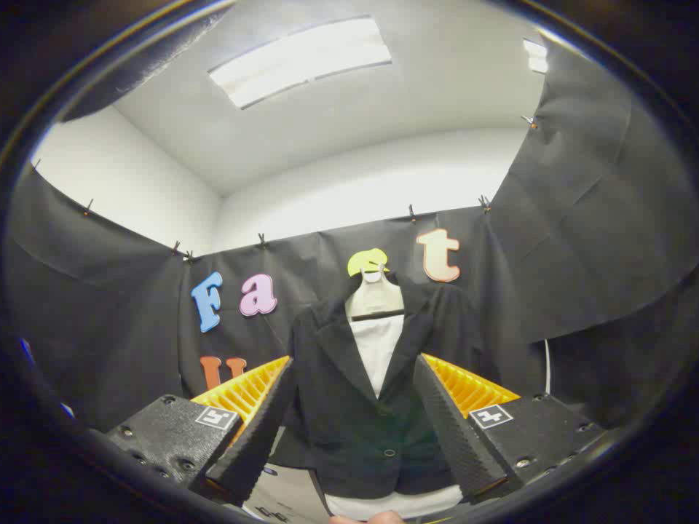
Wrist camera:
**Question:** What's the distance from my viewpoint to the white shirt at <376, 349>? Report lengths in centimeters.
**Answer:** ~43.2 centimeters.

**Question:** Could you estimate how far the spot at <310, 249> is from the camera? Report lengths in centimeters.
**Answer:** ~112.8 centimeters.

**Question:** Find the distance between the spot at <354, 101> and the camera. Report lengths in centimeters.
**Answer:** ~144.6 centimeters.

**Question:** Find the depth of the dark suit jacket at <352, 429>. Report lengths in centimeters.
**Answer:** ~34.2 centimeters.

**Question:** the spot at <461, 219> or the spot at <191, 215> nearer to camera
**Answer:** The spot at <461, 219>.

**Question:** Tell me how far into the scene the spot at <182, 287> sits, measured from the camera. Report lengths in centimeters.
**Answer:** ~113.2 centimeters.

